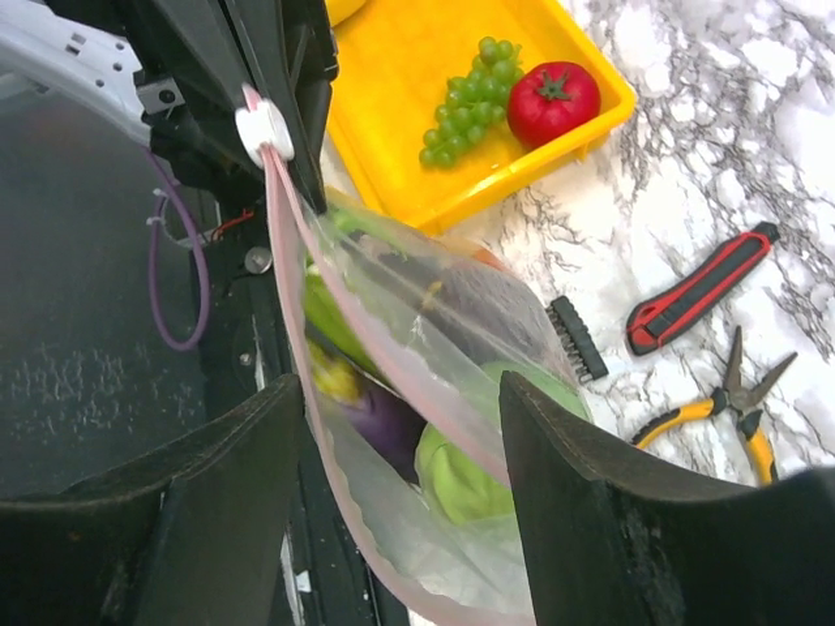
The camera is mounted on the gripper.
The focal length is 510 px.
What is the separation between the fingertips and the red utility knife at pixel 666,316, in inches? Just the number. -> 13.4
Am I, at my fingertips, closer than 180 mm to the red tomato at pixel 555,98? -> No
